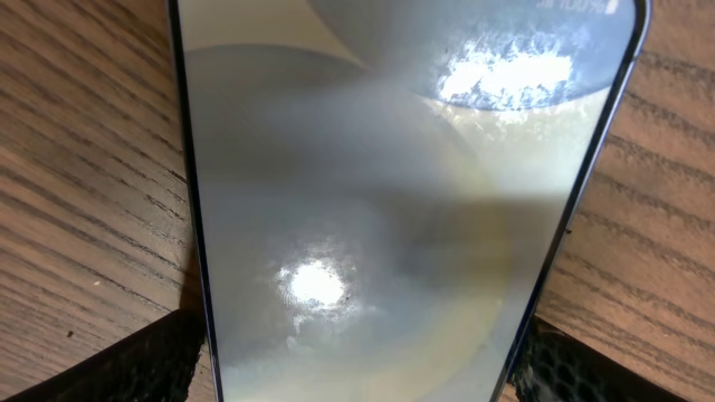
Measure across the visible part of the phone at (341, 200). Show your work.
True size ≈ 8.4 cm
Edges: (193, 200), (577, 200)
Size in the image = 577 − 193 = 384 px
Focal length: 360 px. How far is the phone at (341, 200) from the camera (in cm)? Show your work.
Depth = focal length × true size ÷ size in the image = 360 × 8.4 ÷ 384 = 7.9 cm
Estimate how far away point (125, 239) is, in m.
0.084
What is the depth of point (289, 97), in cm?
7.0
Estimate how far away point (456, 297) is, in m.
0.089
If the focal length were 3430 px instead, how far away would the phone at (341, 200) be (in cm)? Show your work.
Depth = focal length × true size ÷ size in the image = 3430 × 8.4 ÷ 384 = 75.0 cm
